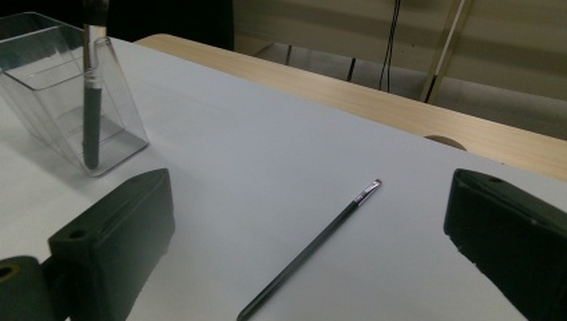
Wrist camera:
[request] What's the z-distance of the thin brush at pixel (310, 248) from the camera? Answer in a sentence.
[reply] The thin brush at pixel (310, 248) appears at a camera distance of 0.193 m.
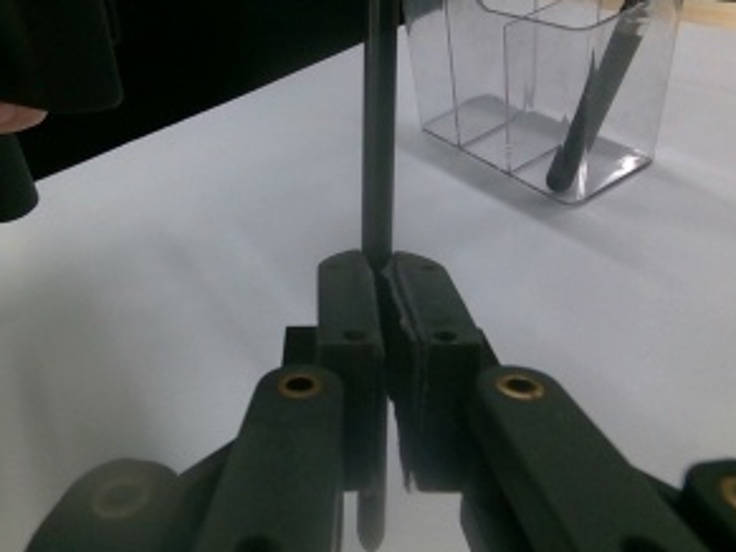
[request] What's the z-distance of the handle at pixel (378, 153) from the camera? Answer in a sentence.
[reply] The handle at pixel (378, 153) appears at a camera distance of 0.086 m.
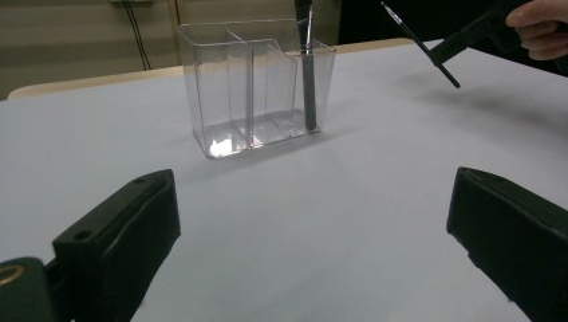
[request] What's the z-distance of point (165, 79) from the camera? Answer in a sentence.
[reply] Point (165, 79) appears at a camera distance of 0.394 m.
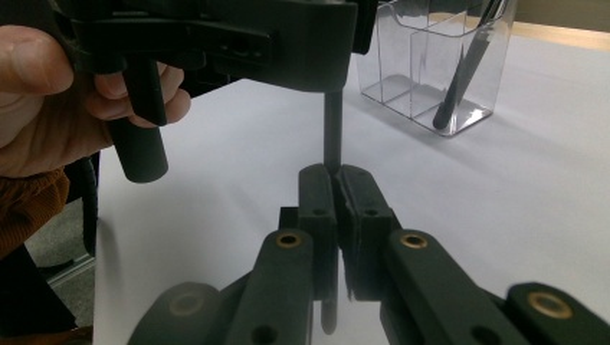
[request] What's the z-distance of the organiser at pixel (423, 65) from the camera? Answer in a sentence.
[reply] The organiser at pixel (423, 65) appears at a camera distance of 0.242 m.
